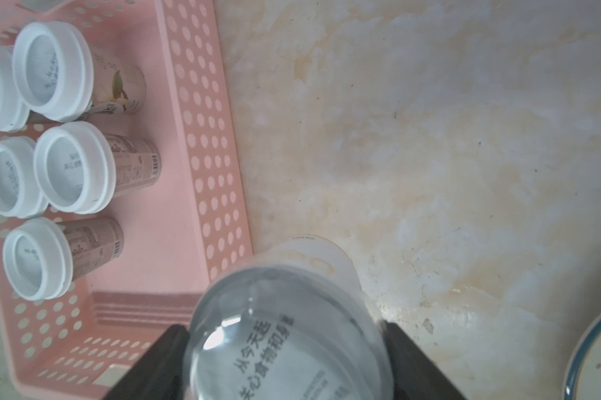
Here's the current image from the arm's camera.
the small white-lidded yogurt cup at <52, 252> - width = 6.2 centimetres.
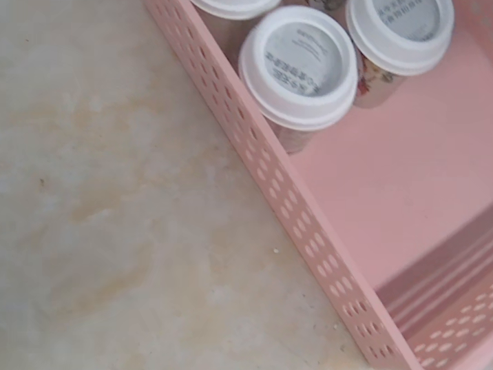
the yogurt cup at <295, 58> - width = 6.8 centimetres.
